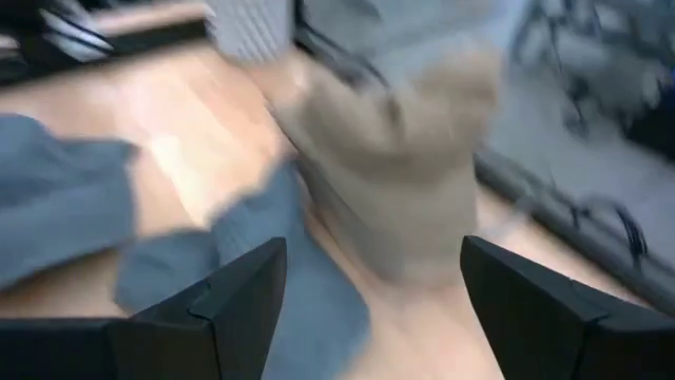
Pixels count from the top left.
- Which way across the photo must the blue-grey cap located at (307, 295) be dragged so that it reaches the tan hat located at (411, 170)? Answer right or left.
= right
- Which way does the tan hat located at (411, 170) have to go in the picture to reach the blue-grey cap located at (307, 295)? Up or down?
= down
